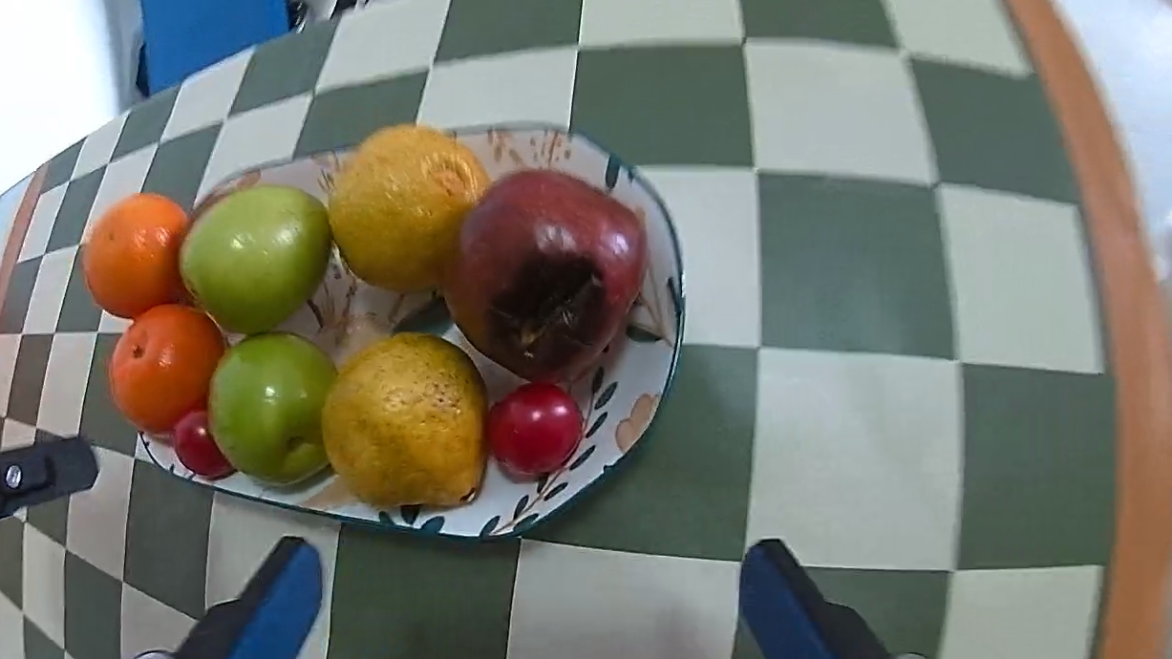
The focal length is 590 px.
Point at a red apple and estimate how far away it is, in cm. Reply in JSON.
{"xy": [545, 276], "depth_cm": 15.6}
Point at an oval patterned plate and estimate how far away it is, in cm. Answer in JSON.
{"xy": [620, 396], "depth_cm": 19.5}
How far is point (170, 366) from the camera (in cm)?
22.2
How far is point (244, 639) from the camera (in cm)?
7.9
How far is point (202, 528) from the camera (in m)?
0.26
